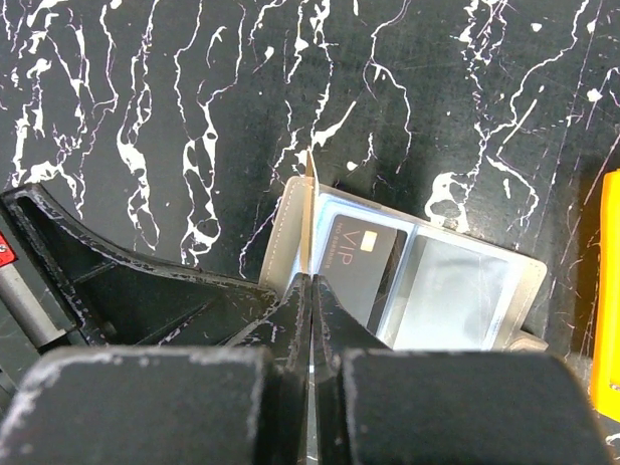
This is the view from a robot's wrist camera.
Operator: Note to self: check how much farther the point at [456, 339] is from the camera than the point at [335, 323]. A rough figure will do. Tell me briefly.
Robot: Estimated 13 cm.
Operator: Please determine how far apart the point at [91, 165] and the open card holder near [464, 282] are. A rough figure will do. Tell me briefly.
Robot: roughly 27 cm
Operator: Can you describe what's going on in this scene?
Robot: A black gripper is reaching down over a dark surface with white marble-like veins. Below it lies an open card holder with clear sleeves, one of them holding a dark card, and a thin card is seen edge-on at the gripper's tips. Part of a yellow object shows at the right edge.
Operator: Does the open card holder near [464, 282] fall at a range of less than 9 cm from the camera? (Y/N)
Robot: N
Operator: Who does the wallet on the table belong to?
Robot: The photo can't tell us who owns it.
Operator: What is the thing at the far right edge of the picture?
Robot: A bright yellow object, only partly in view.
